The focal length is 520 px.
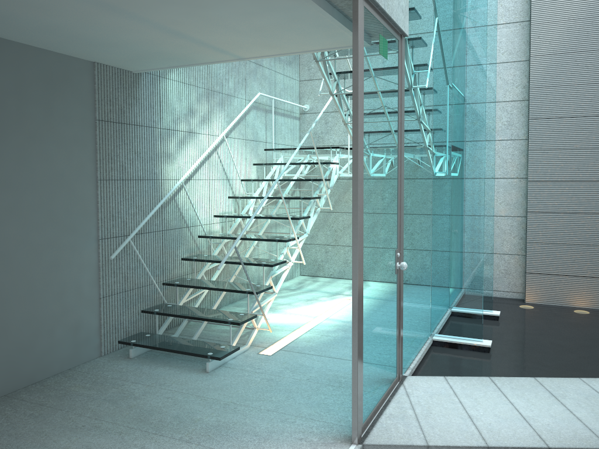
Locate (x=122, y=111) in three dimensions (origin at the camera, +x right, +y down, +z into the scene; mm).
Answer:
(-1261, -679, 3695)

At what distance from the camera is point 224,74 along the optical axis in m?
4.89

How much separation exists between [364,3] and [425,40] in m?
1.41

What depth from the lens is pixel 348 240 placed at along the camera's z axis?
6235 millimetres

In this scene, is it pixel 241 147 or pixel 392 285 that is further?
pixel 241 147

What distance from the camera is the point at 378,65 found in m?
2.59

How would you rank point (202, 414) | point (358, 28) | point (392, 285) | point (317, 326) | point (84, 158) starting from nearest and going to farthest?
point (358, 28), point (202, 414), point (392, 285), point (84, 158), point (317, 326)

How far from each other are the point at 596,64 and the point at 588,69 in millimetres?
82

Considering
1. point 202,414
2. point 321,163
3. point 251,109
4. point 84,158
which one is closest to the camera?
point 202,414

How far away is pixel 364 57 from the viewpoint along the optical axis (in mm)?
2376

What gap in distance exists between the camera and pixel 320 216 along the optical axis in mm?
6373

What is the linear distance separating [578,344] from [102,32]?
3.94 m

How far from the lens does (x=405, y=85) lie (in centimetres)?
311

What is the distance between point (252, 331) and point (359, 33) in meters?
2.33

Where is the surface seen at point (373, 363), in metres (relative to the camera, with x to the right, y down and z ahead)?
(0.37, 0.79, 2.61)

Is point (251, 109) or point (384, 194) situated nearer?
point (384, 194)

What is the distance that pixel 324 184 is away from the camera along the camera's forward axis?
15.3 feet

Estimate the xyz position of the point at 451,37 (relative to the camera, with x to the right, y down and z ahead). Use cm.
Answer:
(112, -125, 383)

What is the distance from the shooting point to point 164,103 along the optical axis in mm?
4112

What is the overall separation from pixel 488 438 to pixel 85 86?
3117 mm

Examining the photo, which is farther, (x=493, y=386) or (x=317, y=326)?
(x=317, y=326)

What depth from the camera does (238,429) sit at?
2511 millimetres

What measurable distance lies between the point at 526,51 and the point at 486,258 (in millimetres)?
2251
